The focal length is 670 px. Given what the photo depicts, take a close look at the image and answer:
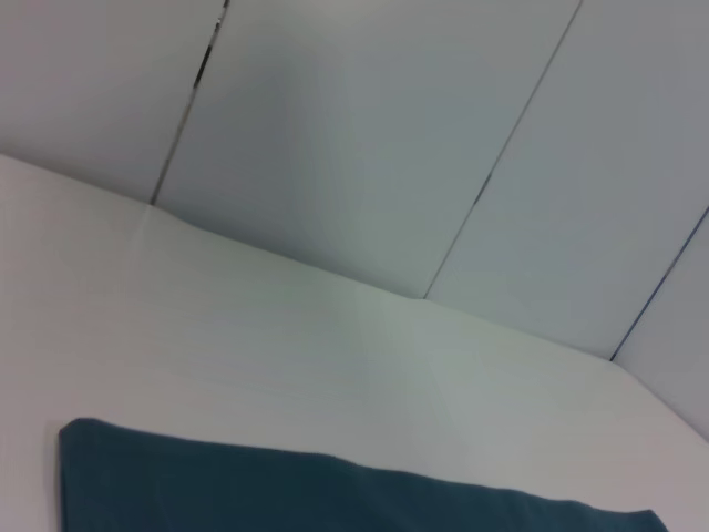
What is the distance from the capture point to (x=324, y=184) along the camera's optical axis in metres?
0.838

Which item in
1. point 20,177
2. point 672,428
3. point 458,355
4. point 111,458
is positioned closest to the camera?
point 111,458

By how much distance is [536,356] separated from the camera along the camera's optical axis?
0.939 m

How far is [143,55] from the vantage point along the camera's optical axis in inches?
28.49

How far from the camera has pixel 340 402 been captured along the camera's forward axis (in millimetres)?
568

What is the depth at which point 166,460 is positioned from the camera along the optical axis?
401 millimetres

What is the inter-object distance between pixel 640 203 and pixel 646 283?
5.67 inches

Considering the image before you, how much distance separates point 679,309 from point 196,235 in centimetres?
73.6

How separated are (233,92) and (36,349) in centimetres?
41.1

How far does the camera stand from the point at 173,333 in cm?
55.0

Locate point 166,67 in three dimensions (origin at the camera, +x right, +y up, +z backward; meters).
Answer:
(-0.195, 0.220, -0.734)

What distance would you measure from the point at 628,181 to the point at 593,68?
181mm

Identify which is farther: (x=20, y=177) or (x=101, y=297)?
(x=20, y=177)

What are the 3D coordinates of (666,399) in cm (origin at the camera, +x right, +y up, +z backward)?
(47.7, -19.3, -102.0)

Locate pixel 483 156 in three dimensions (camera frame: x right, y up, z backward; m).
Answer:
(0.178, 0.149, -0.884)

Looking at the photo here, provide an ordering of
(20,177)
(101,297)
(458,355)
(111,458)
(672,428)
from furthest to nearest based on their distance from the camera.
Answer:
(672,428)
(458,355)
(20,177)
(101,297)
(111,458)

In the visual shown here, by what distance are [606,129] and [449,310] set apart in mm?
325

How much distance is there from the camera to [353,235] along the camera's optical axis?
2.879 ft

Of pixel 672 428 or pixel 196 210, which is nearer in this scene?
pixel 196 210

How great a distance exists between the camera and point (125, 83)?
0.730 meters

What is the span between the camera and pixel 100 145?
2.458 feet

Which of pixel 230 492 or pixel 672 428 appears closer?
pixel 230 492

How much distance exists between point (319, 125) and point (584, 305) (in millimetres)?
515
